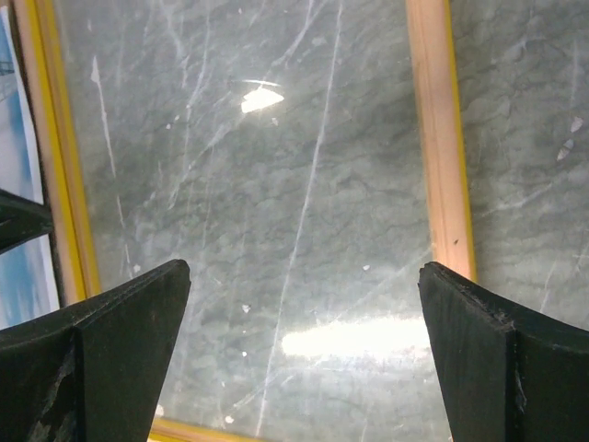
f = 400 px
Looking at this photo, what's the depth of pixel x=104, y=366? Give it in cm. approx. 9.4 centimeters
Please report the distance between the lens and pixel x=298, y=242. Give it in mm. approx. 259 millimeters
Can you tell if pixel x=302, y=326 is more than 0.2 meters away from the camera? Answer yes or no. yes
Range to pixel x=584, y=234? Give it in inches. approx. 7.1 inches
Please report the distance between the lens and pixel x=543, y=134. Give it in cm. approx. 18.3 centimeters
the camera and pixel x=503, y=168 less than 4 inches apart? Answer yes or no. no
